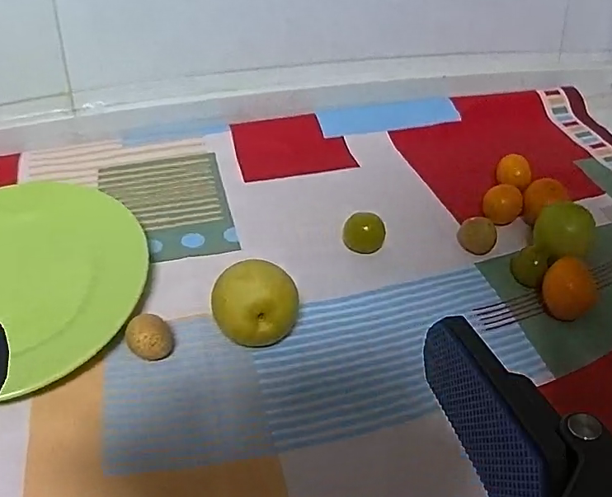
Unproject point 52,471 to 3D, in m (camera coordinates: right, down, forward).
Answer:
(-0.121, 0.118, 0.217)

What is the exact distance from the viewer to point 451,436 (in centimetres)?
25.1

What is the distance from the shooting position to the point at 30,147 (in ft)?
1.424

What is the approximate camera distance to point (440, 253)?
36.5 centimetres

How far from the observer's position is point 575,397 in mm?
266

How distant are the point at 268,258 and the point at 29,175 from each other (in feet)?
0.788

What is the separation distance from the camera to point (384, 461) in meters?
0.240

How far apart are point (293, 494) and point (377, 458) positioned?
0.149ft

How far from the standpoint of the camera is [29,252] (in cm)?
33.6

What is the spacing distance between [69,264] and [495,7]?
513 millimetres

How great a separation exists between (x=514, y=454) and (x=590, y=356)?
0.863 feet

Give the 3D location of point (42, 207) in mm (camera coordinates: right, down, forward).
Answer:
(-210, -29, 366)

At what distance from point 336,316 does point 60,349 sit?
16.7 centimetres

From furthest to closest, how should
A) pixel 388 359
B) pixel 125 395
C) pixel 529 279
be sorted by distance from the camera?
1. pixel 529 279
2. pixel 388 359
3. pixel 125 395

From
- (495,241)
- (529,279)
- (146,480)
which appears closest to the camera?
(146,480)

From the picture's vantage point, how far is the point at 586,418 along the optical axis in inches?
3.02

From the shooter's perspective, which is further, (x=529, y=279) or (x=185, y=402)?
(x=529, y=279)

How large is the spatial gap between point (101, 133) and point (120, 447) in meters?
0.322

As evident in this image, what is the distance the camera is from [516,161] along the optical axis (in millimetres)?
414

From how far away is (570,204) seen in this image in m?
0.336

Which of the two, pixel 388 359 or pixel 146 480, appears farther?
pixel 388 359

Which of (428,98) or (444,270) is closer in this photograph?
(444,270)

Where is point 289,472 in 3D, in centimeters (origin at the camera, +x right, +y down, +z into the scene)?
(-0.5, 11.1, 23.4)
